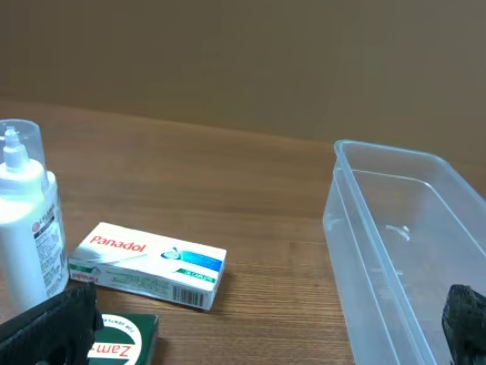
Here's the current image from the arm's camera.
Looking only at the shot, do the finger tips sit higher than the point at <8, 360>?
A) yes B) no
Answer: A)
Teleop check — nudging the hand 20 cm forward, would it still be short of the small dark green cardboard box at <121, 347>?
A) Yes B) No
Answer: B)
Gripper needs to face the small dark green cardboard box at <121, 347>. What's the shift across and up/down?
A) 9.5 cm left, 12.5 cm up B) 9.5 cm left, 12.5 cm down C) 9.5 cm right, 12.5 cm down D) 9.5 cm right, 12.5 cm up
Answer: B)
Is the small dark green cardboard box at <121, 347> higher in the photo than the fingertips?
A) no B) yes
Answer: A)
